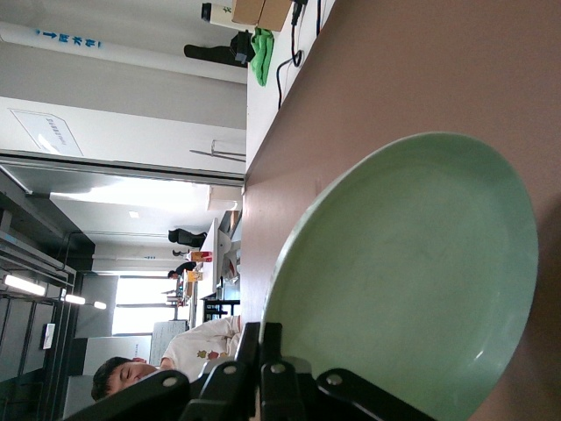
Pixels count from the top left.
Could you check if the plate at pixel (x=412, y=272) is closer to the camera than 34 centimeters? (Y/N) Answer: Y
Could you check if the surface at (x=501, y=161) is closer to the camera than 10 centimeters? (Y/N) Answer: N
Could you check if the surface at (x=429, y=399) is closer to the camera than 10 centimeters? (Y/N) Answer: N
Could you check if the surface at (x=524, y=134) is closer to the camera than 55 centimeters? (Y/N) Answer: Y
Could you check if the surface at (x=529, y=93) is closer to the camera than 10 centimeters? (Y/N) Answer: N
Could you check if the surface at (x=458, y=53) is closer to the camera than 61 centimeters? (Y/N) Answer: Y
